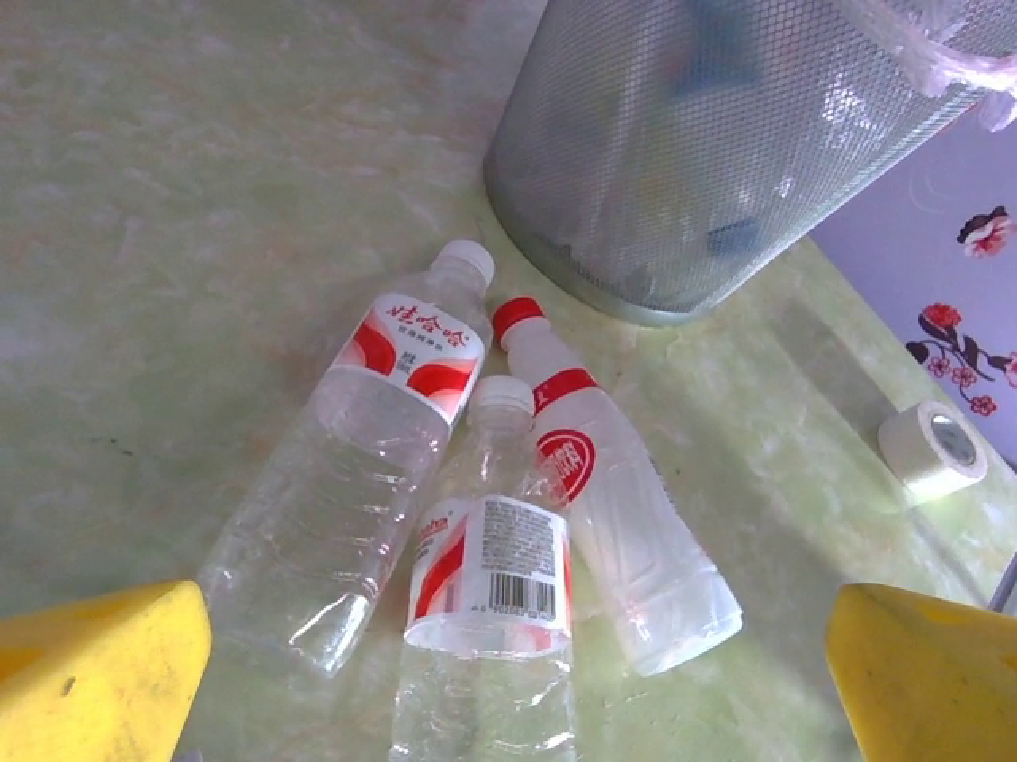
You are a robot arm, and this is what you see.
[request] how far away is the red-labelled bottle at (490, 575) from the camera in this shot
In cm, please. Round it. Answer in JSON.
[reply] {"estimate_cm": 23}
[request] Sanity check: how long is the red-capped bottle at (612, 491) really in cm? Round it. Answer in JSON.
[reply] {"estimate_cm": 20}
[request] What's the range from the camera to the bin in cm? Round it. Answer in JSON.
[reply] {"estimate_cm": 32}
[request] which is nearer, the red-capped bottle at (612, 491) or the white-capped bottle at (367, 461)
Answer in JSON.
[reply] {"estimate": "white-capped bottle"}
